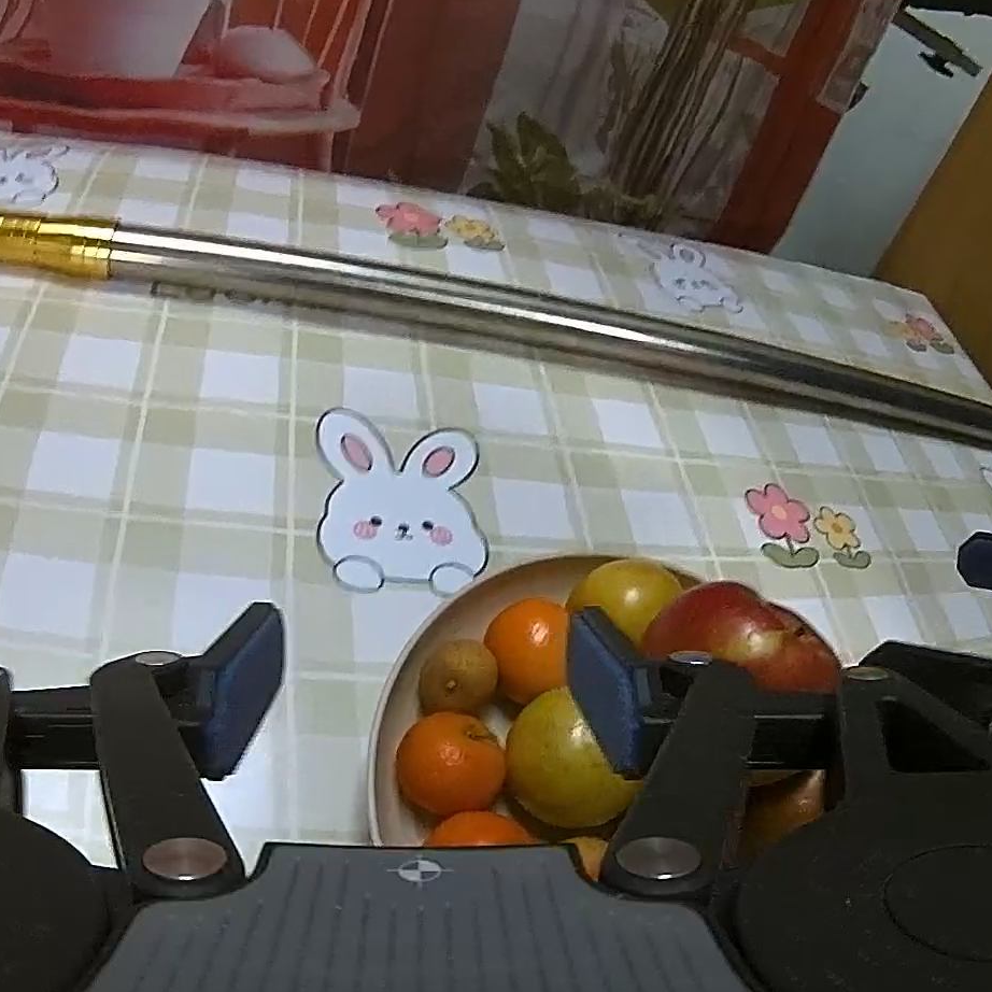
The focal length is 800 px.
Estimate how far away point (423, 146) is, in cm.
71.3
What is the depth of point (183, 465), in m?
0.32
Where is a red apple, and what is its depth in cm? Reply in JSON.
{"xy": [733, 623], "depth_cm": 21.2}
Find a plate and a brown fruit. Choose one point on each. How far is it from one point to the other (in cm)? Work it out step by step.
Plate: at (464, 618), depth ~ 27.9 cm
Brown fruit: at (457, 677), depth ~ 25.0 cm
Gap across the image ~ 1.3 cm
Depth gap = 27.9 - 25.0 = 2.9 cm
Distance = sqrt(gap across the image**2 + depth gap**2) = sqrt(1.3**2 + 2.9**2) = 3.2 cm
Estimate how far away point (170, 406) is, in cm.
33.9
